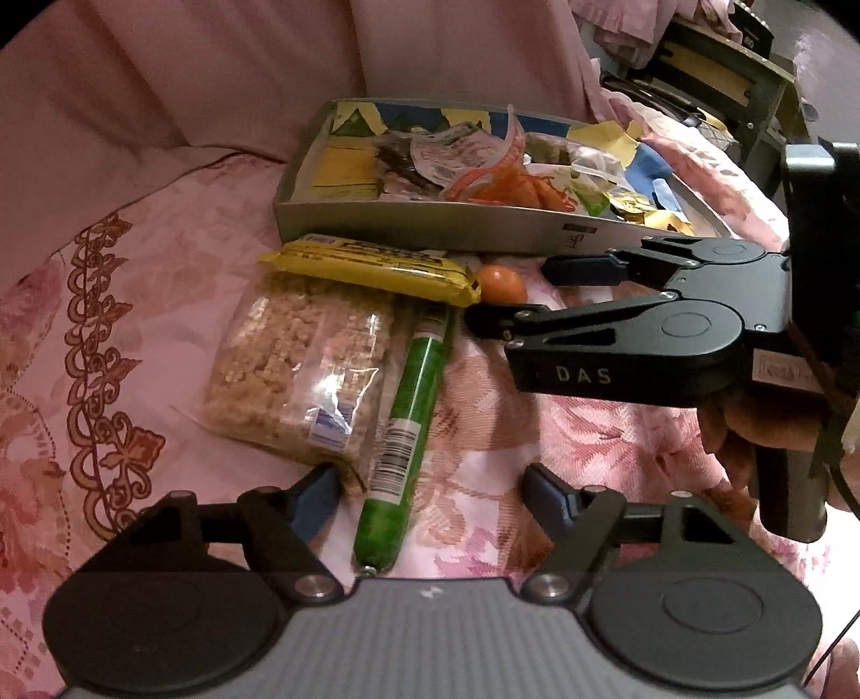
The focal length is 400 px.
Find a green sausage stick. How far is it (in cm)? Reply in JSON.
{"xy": [415, 409], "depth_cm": 16.6}
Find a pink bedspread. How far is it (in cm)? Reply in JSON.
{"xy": [108, 323], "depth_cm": 16.8}
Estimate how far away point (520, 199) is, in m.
0.235
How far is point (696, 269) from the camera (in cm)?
14.8
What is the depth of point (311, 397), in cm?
15.4
